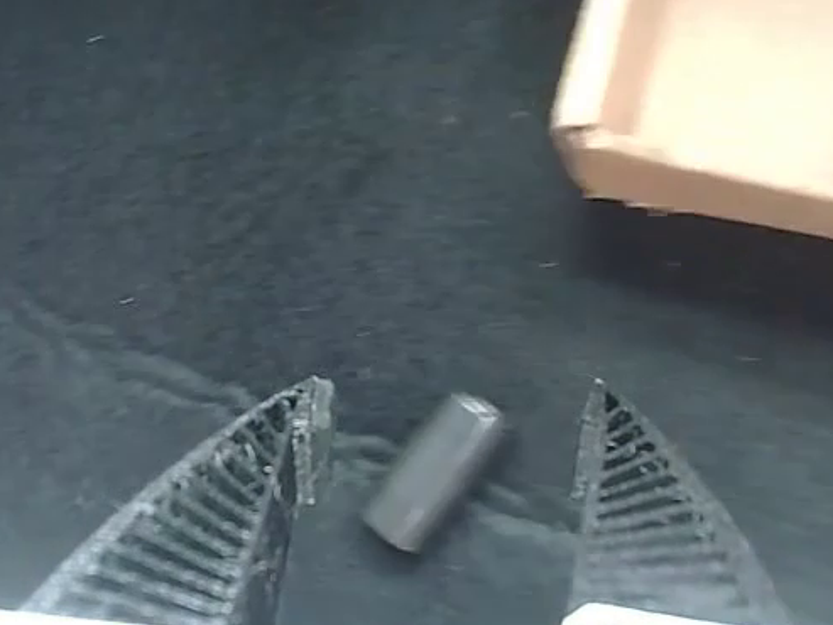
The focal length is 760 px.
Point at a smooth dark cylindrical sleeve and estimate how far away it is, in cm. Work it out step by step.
Location: (436, 472)
Opposite edges: (387, 541), (483, 400)
Size in pixels = sqrt((483 - 387)^2 + (541 - 400)^2) = 171 px
True size: about 4.2 cm
Distance = focal length * true size / size in pixels = 760 * 4.2 / 171 = 18.7 cm
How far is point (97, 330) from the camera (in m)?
0.229
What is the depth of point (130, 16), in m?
0.242
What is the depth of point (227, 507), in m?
0.101
